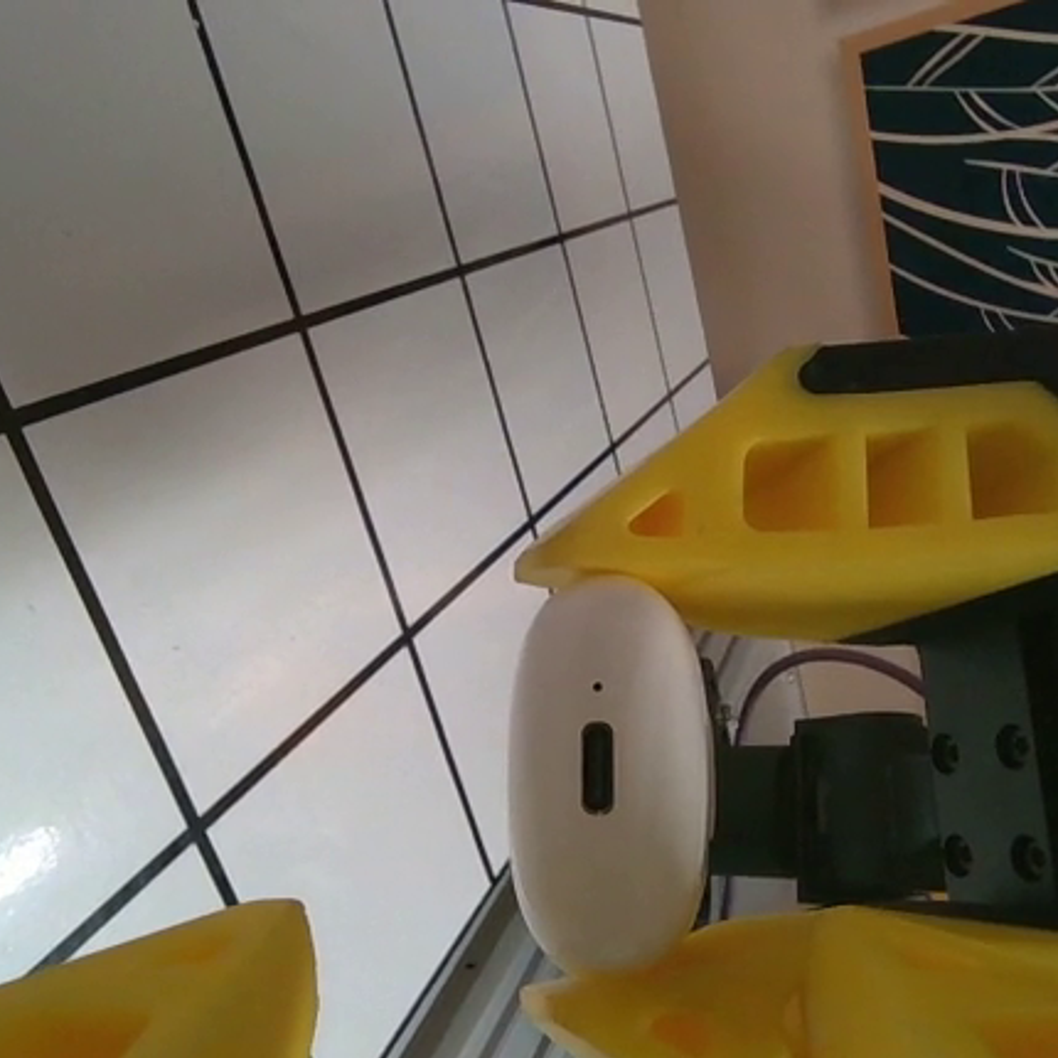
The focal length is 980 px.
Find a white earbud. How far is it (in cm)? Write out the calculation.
Location: (608, 739)
Edge pixels: (611, 576), (611, 970)
Span in the image = 970 − 576 = 394 px
Physical span ≈ 3.9 cm
Depth = focal length × physical span / span in the image = 980 × 3.9 / 394 = 9.7 cm
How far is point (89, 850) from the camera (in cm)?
20.3
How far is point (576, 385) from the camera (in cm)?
44.2
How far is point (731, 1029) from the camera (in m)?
0.09
